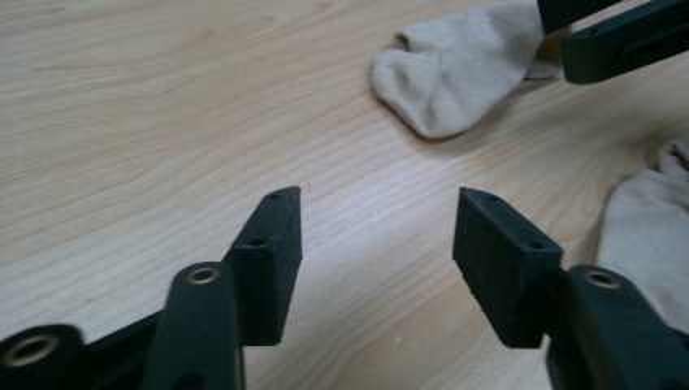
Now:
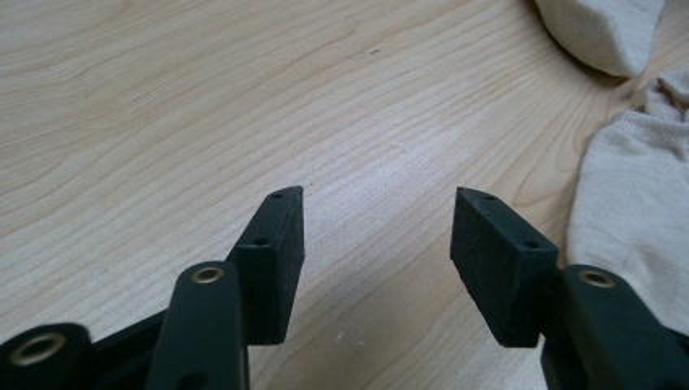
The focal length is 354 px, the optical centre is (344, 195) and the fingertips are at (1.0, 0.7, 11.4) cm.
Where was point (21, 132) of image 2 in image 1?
[122, 135]
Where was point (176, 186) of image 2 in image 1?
[255, 195]
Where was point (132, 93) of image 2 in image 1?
[215, 110]
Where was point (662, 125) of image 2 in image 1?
[675, 185]
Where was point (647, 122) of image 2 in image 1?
[663, 181]
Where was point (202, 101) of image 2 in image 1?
[276, 123]
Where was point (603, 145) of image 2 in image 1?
[624, 197]
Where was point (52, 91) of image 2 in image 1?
[147, 102]
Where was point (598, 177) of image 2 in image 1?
[620, 224]
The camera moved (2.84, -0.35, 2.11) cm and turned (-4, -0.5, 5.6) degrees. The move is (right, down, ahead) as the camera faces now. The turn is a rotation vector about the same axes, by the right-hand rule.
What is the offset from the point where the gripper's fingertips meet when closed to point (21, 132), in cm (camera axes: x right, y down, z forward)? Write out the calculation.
Same point in image 1: (122, 135)
Lens distortion: small
Corrected for the turn = (122, 135) rotated by (4, 0.5, -5.6) degrees = (118, 132)
Shift in x = 118 − 21 = 97 px
Pixels from centre = 118 − 344 = -226 px
Depth = (focal length × move right − pixels from centre × move ahead) / shift = (354 × 2.84 − (-226) × 2.11) / 97 = (1005.36 − (-476.86)) / 97 = 1482.22 / 97 = 15.3 cm
Right of the camera ≈ -14.1 cm
Down from the camera ≈ -2.8 cm
Offset = (right, down, depth) − fingertips = (-14.1, -2.8, 15.3) − (1.0, 0.7, 11.4) = (-15.1, -3.5, 3.9) cm
Would closing now pinch that exact spot? no
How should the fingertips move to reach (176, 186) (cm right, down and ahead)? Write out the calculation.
Same point in image 1: (255, 195)
Lens distortion: small
Corrected for the turn = (255, 195) rotated by (4, 0.5, -5.6) degrees = (257, 179)
Shift in x = 257 − 176 = 81 px
Pixels from centre = 257 − 344 = -87 px
Depth = (focal length × move right − pixels from centre × move ahead) / shift = (354 × 2.84 − (-87) × 2.11) / 81 = (1005.36 − (-183.57)) / 81 = 1188.93 / 81 = 14.7 cm
Right of the camera = (x − centre x) × depth / focal length = (176 − 344) × 14.7 / 354 = -7.0 cm
Down from the camera = (y − centre y) × depth / focal length = (186 − 195) × 14.7 / 354 = -0.4 cm
Offset = (right, down, depth) − fingertips = (-7.0, -0.4, 14.7) − (1.0, 0.7, 11.4) = (-8.0, -1.1, 3.3) cm
Would closing now pinch that exact spot? no
